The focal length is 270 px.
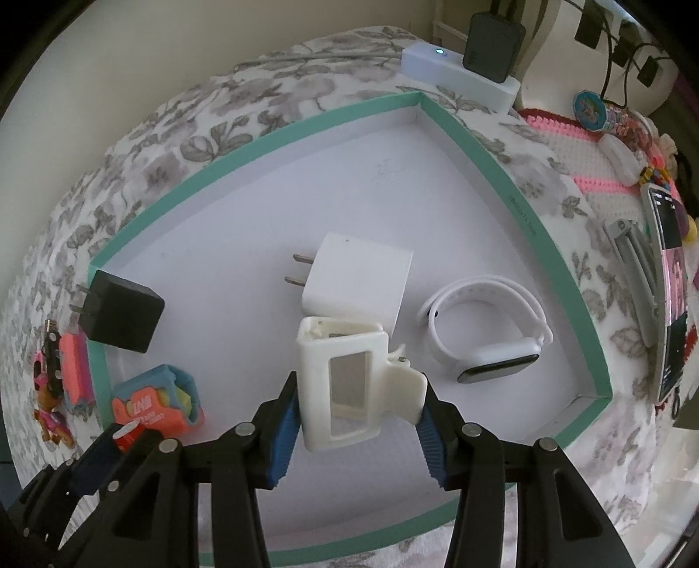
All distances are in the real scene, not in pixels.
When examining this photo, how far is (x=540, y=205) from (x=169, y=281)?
0.877ft

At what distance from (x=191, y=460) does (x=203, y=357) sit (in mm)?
89

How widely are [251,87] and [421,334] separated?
0.30 meters

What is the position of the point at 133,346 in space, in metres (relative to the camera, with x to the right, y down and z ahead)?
(-0.145, 0.025, 0.132)

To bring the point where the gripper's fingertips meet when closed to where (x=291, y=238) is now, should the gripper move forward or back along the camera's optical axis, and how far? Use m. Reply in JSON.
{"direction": "forward", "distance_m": 0.023}

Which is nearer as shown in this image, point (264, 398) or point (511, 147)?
point (264, 398)

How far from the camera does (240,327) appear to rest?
0.467ft

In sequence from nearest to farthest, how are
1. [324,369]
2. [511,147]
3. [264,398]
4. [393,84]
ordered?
[324,369] < [264,398] < [511,147] < [393,84]

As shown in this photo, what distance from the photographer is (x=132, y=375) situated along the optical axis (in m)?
0.14

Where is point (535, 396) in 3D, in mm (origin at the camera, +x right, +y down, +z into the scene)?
(102, 50, 120)

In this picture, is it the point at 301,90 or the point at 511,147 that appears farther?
the point at 301,90

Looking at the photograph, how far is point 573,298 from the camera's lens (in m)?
0.11

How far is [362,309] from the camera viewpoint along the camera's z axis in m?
0.11

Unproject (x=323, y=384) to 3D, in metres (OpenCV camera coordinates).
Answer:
(-0.011, 0.028, 0.095)

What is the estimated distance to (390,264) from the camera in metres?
0.11

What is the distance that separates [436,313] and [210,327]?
0.412 feet

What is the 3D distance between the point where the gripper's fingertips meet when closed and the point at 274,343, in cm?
4.8

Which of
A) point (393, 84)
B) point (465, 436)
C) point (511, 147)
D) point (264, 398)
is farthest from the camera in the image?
point (393, 84)

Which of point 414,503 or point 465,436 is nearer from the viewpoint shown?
point 465,436

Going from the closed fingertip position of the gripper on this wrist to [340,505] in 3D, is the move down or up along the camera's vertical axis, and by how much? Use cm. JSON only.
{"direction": "down", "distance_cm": 6.9}

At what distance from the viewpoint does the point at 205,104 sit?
0.685ft

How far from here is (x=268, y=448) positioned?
0.226 ft

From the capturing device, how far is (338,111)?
0.468 ft

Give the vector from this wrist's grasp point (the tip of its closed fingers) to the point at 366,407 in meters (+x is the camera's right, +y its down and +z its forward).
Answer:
(0.004, 0.005, -0.023)

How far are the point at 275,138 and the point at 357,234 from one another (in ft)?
0.28

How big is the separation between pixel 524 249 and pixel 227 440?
0.17 metres

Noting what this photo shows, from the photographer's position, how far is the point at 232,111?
0.644 ft
